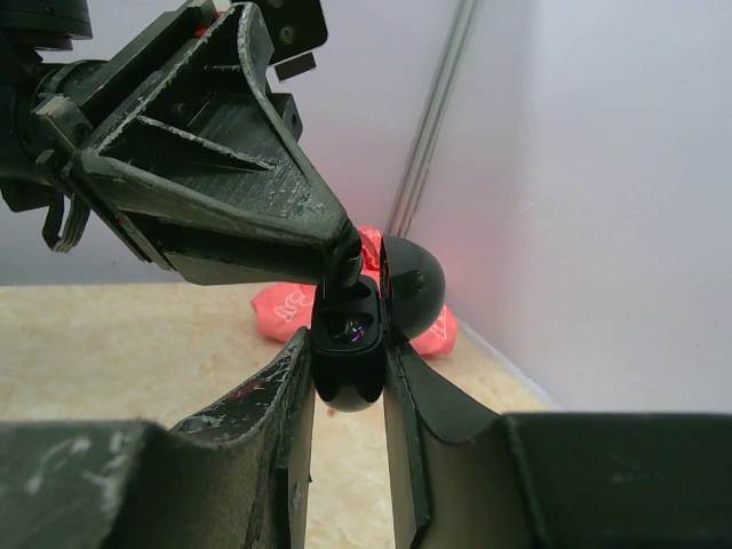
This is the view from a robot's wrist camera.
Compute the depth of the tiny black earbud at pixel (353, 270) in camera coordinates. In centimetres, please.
~13.9 cm
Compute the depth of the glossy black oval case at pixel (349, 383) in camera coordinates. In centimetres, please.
~12.0 cm
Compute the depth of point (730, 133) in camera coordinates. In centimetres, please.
~49.0 cm
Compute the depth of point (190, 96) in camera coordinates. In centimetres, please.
~16.2 cm
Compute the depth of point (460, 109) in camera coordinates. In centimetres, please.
~81.9 cm
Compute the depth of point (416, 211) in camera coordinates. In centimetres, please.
~92.8 cm
